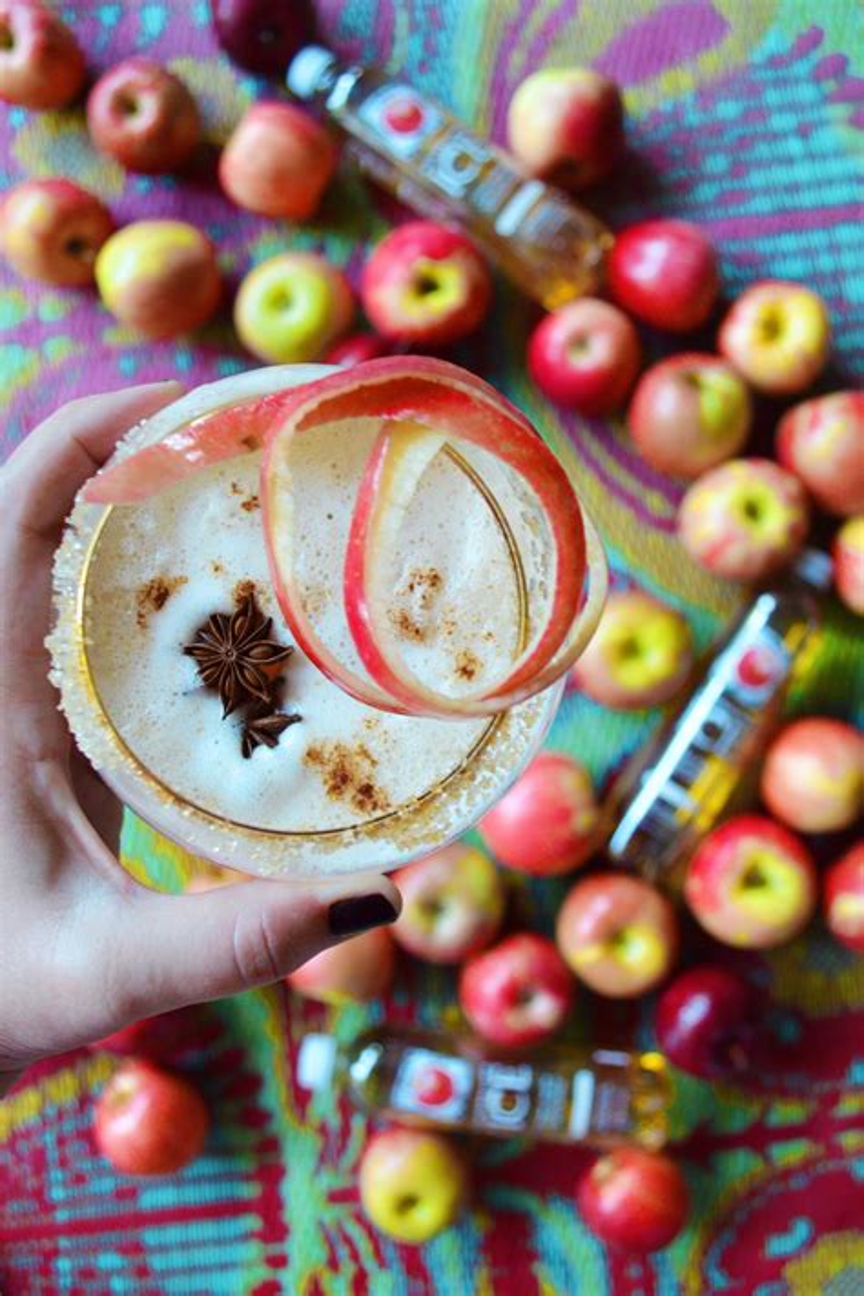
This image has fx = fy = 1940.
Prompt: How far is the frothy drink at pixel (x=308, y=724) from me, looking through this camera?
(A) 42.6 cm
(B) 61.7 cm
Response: A

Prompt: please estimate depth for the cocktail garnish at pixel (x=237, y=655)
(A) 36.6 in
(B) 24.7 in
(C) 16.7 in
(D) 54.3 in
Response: C

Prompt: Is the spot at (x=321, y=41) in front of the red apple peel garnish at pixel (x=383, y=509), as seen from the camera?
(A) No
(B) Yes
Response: A

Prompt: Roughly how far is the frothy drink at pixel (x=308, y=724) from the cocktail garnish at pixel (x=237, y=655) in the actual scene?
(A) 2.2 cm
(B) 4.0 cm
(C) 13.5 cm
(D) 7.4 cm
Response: A

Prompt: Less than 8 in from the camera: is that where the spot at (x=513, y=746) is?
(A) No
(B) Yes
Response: A

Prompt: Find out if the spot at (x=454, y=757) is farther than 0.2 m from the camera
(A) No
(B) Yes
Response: B

